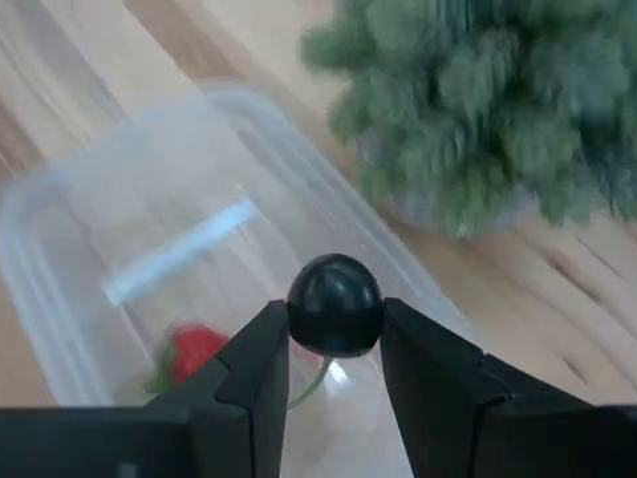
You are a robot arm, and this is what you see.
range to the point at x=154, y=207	220 mm.
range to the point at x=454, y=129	131 mm.
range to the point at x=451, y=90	124 mm.
